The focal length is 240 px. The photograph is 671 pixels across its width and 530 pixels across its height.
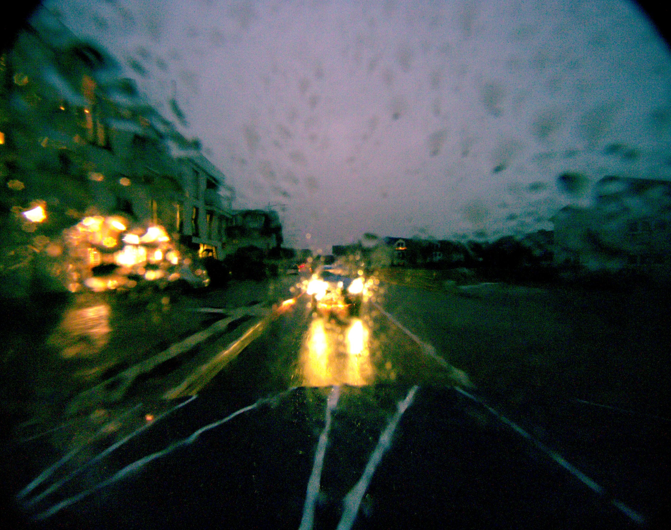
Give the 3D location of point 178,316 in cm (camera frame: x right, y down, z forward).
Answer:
(-456, 142, 678)

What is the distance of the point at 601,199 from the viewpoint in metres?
22.5

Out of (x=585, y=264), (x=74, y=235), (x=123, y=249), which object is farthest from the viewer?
(x=585, y=264)

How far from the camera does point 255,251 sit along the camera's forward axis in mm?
35494

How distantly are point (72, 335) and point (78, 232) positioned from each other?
7.96m

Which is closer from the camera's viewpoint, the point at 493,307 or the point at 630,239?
the point at 493,307

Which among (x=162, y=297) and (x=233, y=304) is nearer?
(x=233, y=304)

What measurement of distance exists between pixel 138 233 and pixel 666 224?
37260 millimetres

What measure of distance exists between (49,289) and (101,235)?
3.48 meters

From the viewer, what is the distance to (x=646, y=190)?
19.6 m

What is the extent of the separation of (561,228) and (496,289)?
828 inches

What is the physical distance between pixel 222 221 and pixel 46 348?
23.2 m

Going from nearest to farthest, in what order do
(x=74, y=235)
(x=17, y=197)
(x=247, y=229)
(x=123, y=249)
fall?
(x=17, y=197) < (x=74, y=235) < (x=123, y=249) < (x=247, y=229)

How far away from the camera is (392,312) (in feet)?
26.8

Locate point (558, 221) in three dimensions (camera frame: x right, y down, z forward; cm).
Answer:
(2454, -513, 2607)

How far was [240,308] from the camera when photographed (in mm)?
8298

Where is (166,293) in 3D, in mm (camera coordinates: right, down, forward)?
(-7844, 1169, 10850)

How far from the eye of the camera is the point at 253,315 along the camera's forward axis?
719 cm

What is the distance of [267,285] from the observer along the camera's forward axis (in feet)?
56.3

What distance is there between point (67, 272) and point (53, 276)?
1331mm

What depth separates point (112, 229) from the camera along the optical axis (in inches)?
446

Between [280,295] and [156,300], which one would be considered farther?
[280,295]

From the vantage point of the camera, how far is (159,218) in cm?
1535
